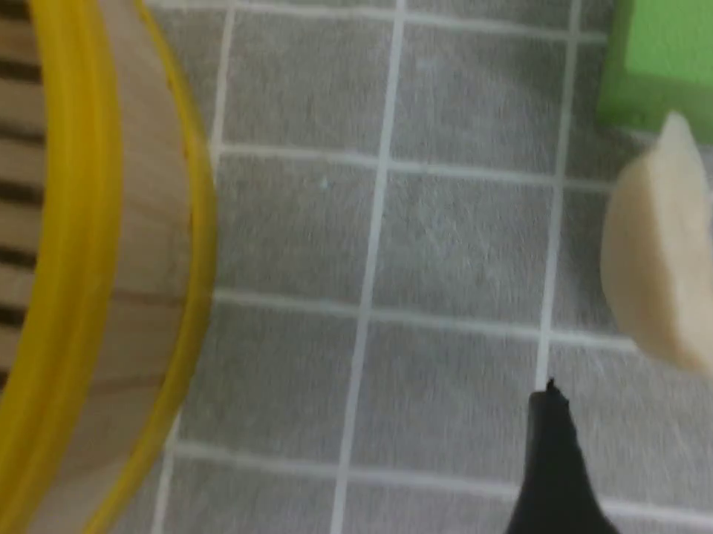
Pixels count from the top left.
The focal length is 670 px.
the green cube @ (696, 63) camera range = 14.4 centimeters
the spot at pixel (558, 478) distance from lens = 8.7 centimeters
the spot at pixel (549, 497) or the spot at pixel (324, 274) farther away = the spot at pixel (324, 274)
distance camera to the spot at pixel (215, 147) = 19.4 centimeters
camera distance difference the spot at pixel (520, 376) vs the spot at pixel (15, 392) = 4.7 centimeters
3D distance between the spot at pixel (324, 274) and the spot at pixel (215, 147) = 4.8 centimeters
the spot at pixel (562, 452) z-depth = 9.2 centimeters
